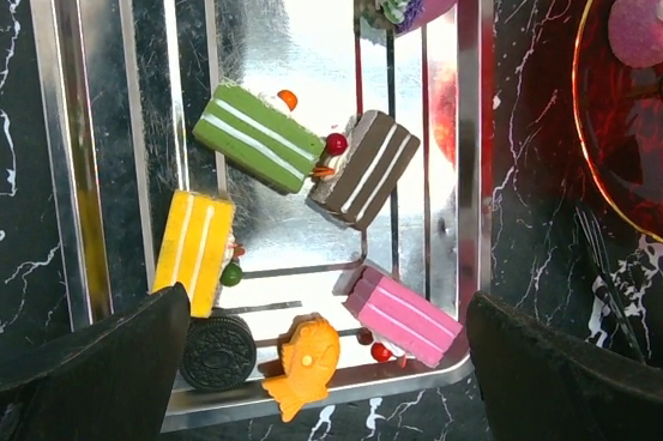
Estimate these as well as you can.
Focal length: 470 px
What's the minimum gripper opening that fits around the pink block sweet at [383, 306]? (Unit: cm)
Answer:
3 cm
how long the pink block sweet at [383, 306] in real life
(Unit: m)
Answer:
0.07 m
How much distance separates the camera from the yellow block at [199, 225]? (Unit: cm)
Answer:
24 cm
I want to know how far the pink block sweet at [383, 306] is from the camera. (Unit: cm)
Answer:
28 cm
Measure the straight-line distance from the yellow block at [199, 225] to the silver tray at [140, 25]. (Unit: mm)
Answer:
114 mm
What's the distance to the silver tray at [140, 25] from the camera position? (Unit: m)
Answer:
0.25 m
